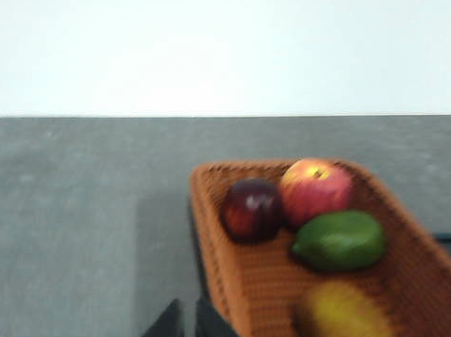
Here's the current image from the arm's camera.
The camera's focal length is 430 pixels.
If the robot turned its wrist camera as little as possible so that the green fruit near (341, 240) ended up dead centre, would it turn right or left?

Right.

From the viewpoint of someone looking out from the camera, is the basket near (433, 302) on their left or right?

Right.

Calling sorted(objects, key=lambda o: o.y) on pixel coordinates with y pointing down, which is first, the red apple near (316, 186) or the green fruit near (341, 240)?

The red apple.

